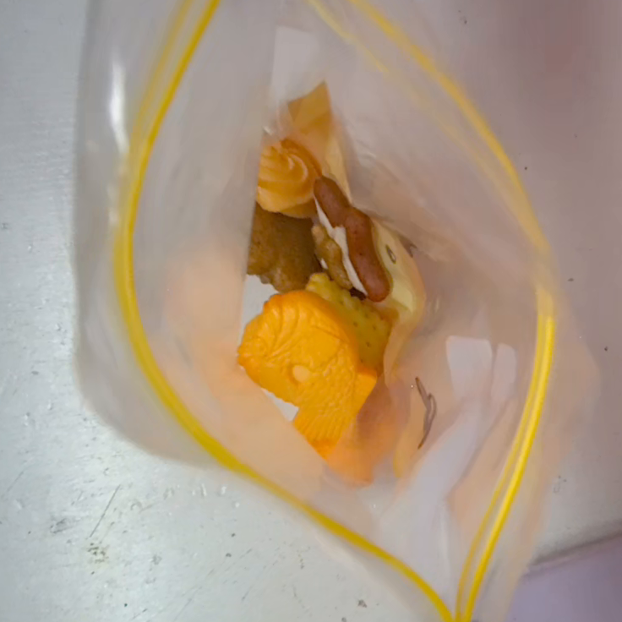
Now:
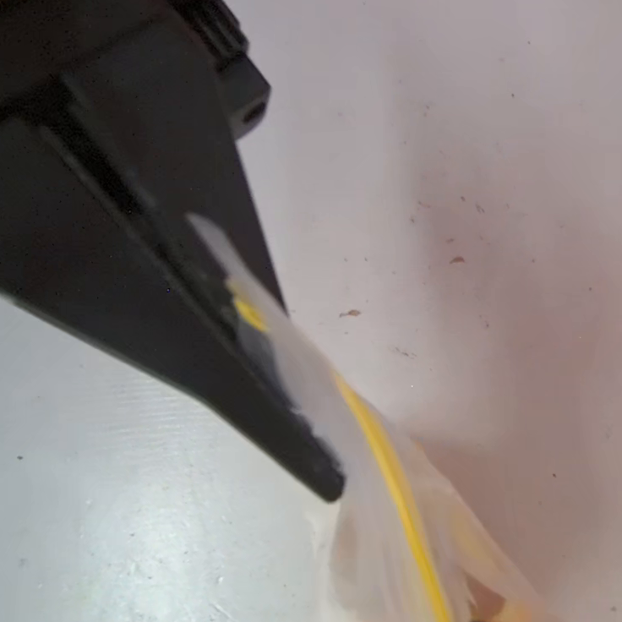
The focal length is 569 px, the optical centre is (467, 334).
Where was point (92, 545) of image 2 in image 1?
[77, 214]
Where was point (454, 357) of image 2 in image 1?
[432, 51]
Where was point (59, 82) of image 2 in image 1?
moved
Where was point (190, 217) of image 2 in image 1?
moved
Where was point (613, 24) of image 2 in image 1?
out of view
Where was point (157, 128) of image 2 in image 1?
moved
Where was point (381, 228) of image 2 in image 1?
out of view
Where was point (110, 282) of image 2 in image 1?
moved
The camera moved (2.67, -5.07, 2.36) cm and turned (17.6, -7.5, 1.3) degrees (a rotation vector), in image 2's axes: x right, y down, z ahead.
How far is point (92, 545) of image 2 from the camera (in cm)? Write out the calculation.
In image 1: (77, 214)
Lens distortion: small, but non-square pixels can throw off triangulation
Depth by eye ≈ 24.7 cm
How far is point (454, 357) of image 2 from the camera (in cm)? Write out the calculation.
In image 1: (432, 51)
Lens distortion: small, but non-square pixels can throw off triangulation
Depth by eye ≈ 28.9 cm
